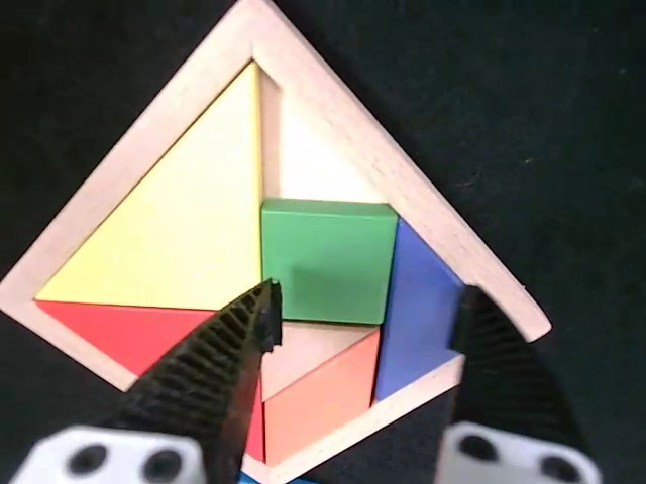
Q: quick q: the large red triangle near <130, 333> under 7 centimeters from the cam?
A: No.
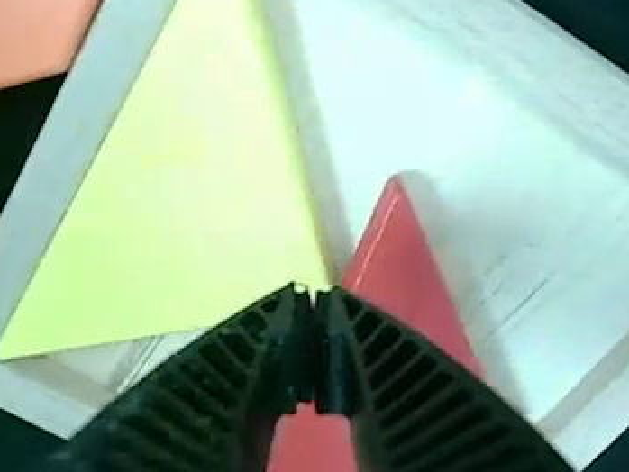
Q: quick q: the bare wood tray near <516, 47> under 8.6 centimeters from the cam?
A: No.
